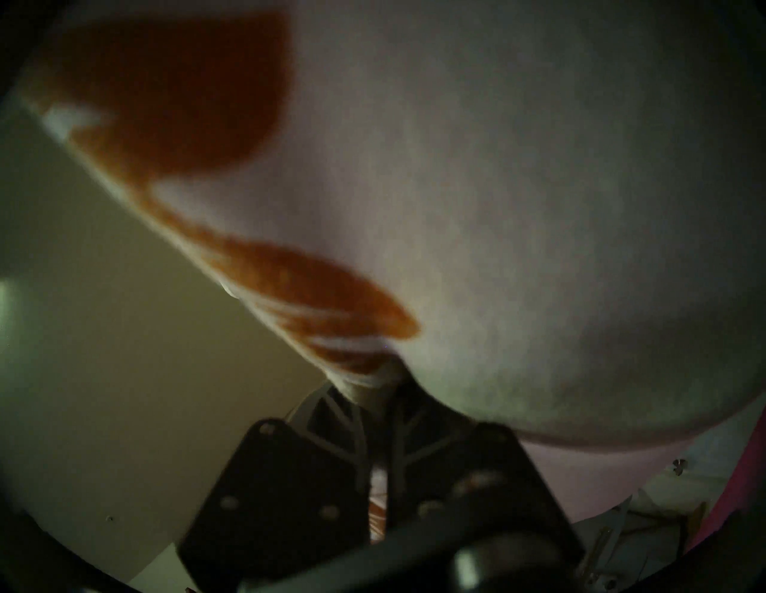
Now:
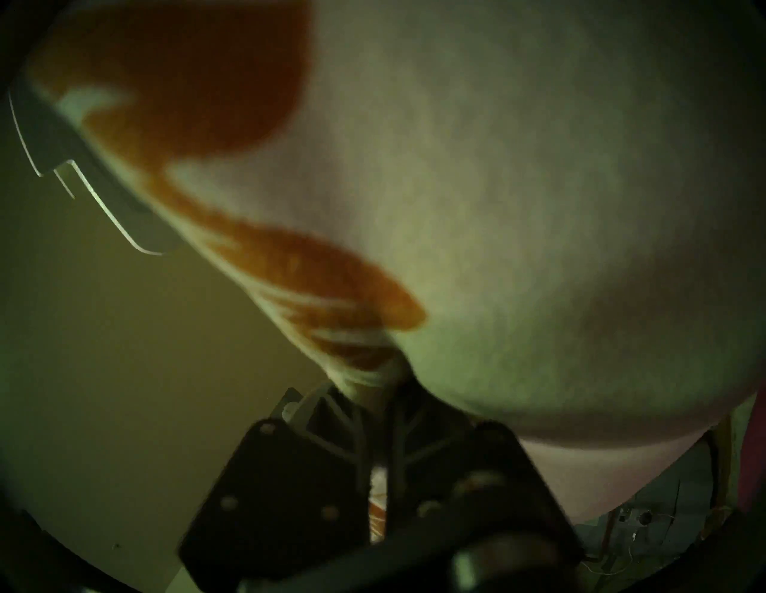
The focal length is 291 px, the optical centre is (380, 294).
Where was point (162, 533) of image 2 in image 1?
[158, 513]
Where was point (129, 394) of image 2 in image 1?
[157, 382]
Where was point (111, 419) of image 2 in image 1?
[135, 402]
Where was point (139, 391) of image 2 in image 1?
[168, 380]
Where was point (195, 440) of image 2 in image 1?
[209, 433]
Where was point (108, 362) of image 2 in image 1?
[144, 348]
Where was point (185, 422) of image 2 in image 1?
[203, 415]
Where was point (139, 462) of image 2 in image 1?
[153, 446]
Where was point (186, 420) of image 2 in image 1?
[205, 414]
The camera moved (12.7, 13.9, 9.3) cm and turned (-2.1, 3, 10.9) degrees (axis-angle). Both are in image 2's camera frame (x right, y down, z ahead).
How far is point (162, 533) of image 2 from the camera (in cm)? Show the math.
Match in image 1: (158, 513)
Lens distortion: too large to triangulate
Estimated depth ≈ 133.8 cm
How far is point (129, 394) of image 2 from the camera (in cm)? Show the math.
Match in image 1: (157, 382)
Lens distortion: too large to triangulate
Estimated depth ≈ 131.8 cm
